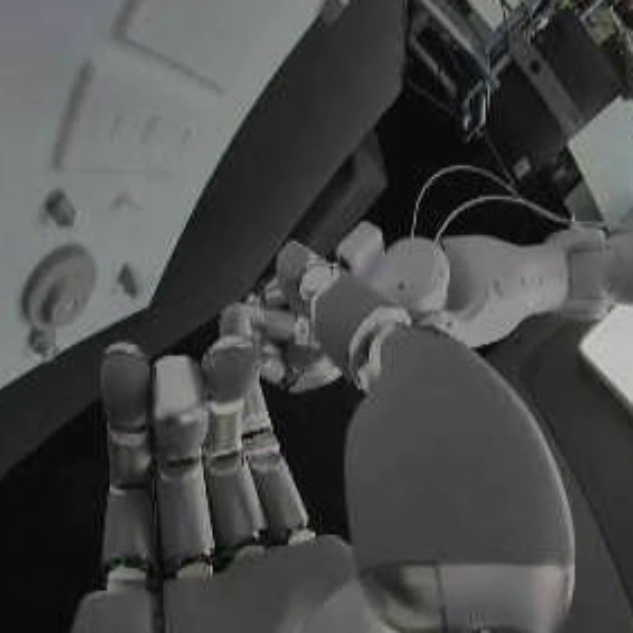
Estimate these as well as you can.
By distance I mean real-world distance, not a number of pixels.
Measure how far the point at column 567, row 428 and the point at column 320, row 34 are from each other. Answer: 219.3 cm
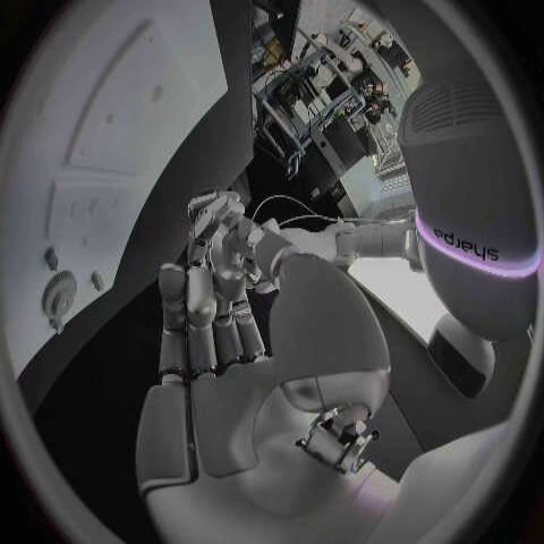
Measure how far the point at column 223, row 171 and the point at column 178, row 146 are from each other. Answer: 27.5 cm
